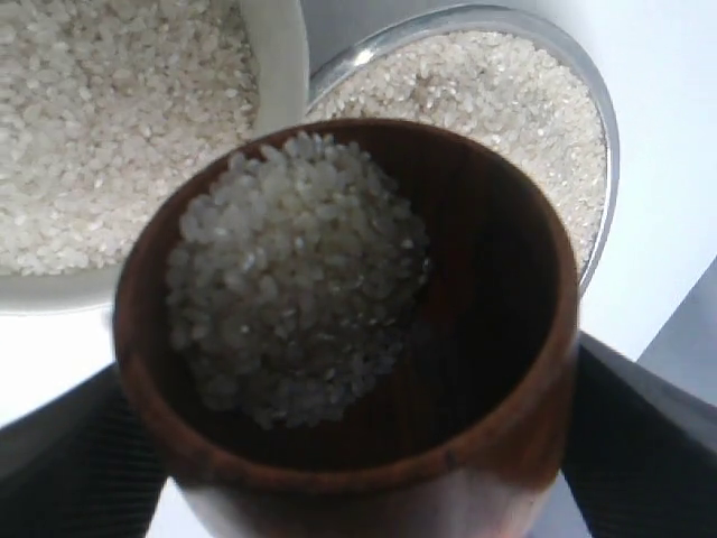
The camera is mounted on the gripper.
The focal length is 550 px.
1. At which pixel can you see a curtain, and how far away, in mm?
I can't spot any curtain.
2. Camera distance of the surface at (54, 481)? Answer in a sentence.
The picture puts the surface at (54, 481) at a depth of 75 millimeters.
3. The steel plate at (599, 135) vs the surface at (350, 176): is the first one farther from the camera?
yes
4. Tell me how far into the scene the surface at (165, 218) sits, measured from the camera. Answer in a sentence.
In this image, the depth of the surface at (165, 218) is roughly 100 millimeters.
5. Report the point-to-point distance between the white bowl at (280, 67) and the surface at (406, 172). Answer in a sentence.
In the real scene, the white bowl at (280, 67) and the surface at (406, 172) are separated by 66 millimeters, point to point.
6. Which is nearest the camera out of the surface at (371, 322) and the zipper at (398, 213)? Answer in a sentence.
I don't see any zipper in this image.
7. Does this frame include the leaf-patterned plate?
no
